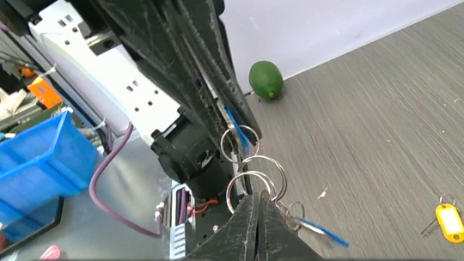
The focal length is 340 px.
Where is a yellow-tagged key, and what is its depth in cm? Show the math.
Location: (448, 219)
Edges: (442, 203), (458, 242)
Apparent span = sqrt((458 - 442)**2 + (242 - 203)**2) = 42 px
Physical span ~ 4.7 cm
Depth = focal length * physical span / apparent span = 340 * 4.7 / 42 = 38.0 cm
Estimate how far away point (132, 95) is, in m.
0.416
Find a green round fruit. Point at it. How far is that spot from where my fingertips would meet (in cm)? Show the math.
Where the fingertips would meet: at (257, 206), depth ~ 14.9 cm
Green round fruit: at (265, 75), depth ~ 63.0 cm
Forward = object depth - fingertip depth = 63.0 - 14.9 = 48.1 cm
Right of the fingertips ~ 0.6 cm
Down from the fingertips ~ -18.5 cm
Distance = sqrt(forward**2 + right**2 + down**2) = sqrt(48.1**2 + 0.6**2 + (-18.5)**2) = 51.5 cm
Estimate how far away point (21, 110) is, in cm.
108.6
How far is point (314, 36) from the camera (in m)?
0.721
